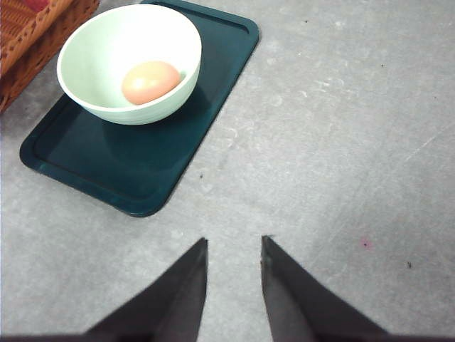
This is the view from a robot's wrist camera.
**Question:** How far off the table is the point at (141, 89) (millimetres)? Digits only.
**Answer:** 35

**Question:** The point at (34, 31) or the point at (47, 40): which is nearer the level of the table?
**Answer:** point at (47, 40)

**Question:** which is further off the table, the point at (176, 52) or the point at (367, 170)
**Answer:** point at (176, 52)

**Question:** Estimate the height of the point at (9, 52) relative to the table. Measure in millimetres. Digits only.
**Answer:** 63

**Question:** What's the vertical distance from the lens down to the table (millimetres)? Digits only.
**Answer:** 280

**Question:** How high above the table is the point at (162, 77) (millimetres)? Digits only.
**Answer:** 36

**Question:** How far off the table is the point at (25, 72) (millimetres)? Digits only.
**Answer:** 18

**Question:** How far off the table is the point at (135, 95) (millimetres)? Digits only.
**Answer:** 31

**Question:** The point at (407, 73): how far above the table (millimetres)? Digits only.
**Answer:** 0

